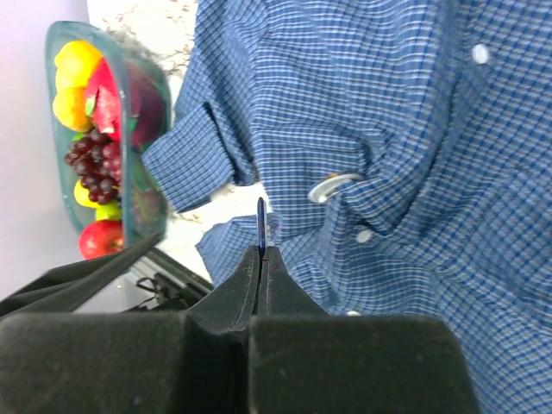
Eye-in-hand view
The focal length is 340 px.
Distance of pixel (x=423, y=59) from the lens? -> ~19.7 centimeters
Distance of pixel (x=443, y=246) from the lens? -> ~22.1 centimeters
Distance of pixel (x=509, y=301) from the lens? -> ~21.3 centimeters
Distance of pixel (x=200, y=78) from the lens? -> ~39.4 centimeters
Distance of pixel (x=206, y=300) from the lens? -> ~8.8 centimeters
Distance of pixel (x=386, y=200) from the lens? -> ~21.6 centimeters
